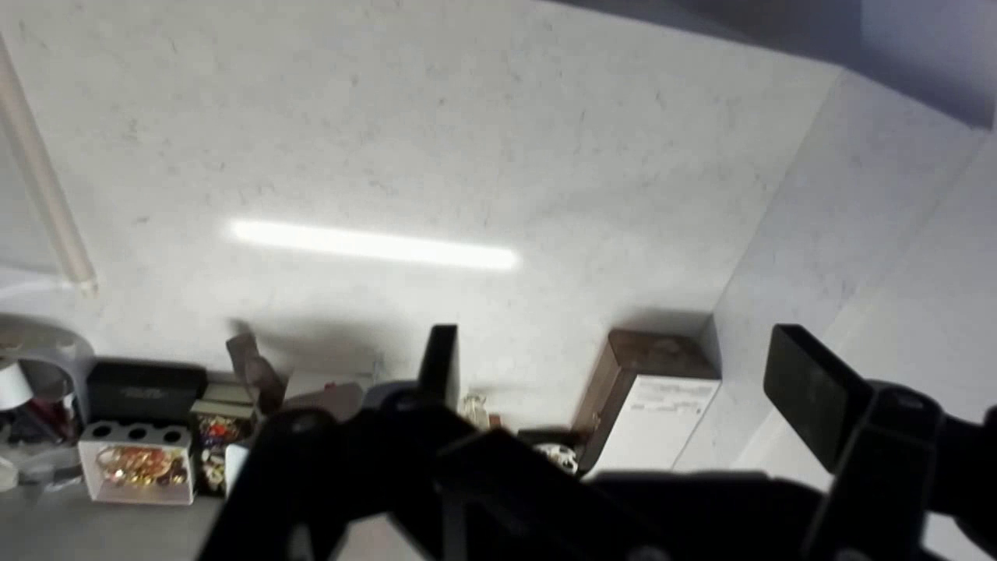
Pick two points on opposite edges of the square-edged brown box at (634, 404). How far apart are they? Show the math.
Actual size ≈ 14.3 cm
Edges: (588, 387), (694, 428)
Size in the image = √((694 − 588)² + (428 − 387)²) = 114 px
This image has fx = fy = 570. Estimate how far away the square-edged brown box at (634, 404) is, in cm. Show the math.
Depth = focal length × actual size / size in the image = 570 × 14.3 / 114 = 71.5 cm
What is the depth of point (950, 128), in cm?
47.5
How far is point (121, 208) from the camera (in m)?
0.54
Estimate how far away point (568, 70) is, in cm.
51.6
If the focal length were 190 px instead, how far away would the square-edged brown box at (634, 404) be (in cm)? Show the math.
Depth = focal length × actual size / size in the image = 190 × 14.3 / 114 = 23.8 cm
